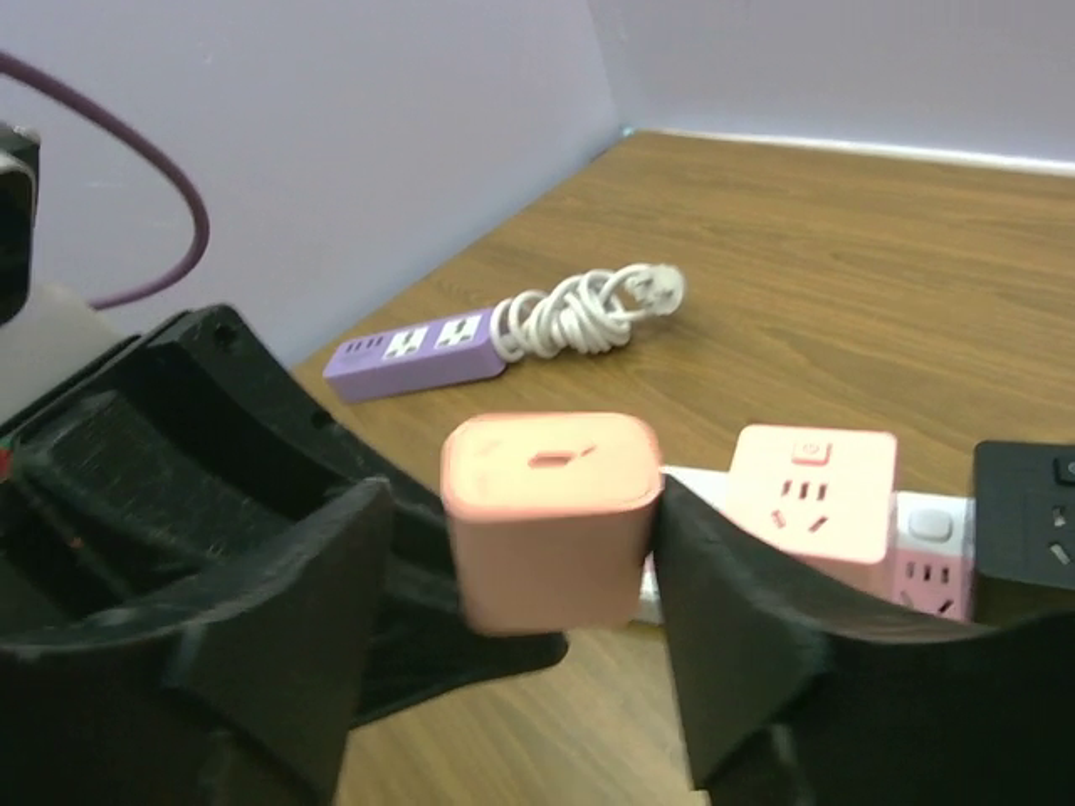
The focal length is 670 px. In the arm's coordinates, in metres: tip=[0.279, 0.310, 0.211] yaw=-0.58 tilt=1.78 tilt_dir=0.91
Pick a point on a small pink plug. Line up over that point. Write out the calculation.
Small pink plug: at (812, 491)
Where the gripper would land: (517, 493)
Gap right in the image ~ 0.077 m
Gap up in the image ~ 0.066 m
Image right, in the arm's axes = (cos(yaw), sin(yaw)) = (cos(-0.58), sin(-0.58)) = (0.836, -0.548)
Image up, in the arm's axes = (-sin(yaw), cos(yaw)) = (0.548, 0.836)
Move = gap right * image right + gap up * image up = 0.077 * (0.836, -0.548) + 0.066 * (0.548, 0.836) = (0.101, 0.013) m
Goal = tip + move = (0.279, 0.310) + (0.101, 0.013) = (0.380, 0.323) m
Length of the move = sqrt(0.101**2 + 0.013**2) = 0.102 m
Lined up before the move (within 0.02 m)? 0.102 >= 0.02, so no
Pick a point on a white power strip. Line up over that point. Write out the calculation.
White power strip: at (934, 521)
Where the gripper would land: (517, 493)
Gap right in the image ~ 0.128 m
Gap up in the image ~ 0.082 m, ignoring height (the point only appears below the landing spot because of the viewpoint)
Image right, in the arm's axes = (cos(yaw), sin(yaw)) = (cos(-0.58), sin(-0.58)) = (0.836, -0.548)
Image up, in the arm's axes = (-sin(yaw), cos(yaw)) = (0.548, 0.836)
Move = gap right * image right + gap up * image up = 0.128 * (0.836, -0.548) + 0.082 * (0.548, 0.836) = (0.152, -0.002) m
Goal = tip + move = (0.279, 0.310) + (0.152, -0.002) = (0.431, 0.308) m
Length of the move = sqrt(0.152**2 + (-0.002)**2) = 0.152 m
Lined up before the move (within 0.02 m)? 0.152 >= 0.02, so no
